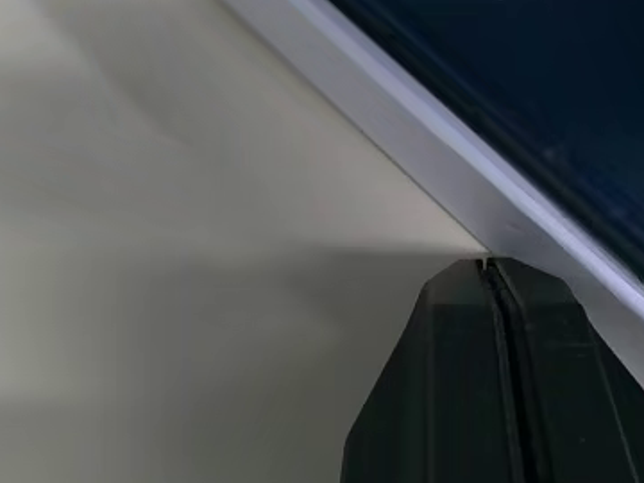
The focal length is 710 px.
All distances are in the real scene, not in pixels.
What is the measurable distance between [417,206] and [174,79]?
0.045m

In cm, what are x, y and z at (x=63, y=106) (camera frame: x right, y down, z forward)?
(-4.0, -2.1, 11.7)

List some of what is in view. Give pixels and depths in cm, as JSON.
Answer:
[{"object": "white box", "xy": [383, 110], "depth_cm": 9.9}]

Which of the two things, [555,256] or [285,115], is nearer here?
[555,256]

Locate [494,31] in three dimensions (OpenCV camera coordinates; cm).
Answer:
(2.3, -2.9, 9.3)

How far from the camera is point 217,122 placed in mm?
115

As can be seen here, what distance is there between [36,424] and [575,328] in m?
0.070

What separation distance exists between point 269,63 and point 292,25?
0.051 ft

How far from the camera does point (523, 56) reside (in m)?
0.092

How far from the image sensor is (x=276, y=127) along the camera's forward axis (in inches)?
4.51

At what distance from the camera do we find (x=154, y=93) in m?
0.117

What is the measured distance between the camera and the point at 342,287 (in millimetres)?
105

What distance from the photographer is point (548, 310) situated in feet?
0.249

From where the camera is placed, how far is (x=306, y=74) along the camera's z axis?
0.375ft

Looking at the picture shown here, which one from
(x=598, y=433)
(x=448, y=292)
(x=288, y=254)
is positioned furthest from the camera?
(x=288, y=254)

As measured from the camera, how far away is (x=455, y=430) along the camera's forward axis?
0.060 meters

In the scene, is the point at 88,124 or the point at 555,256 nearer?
the point at 555,256
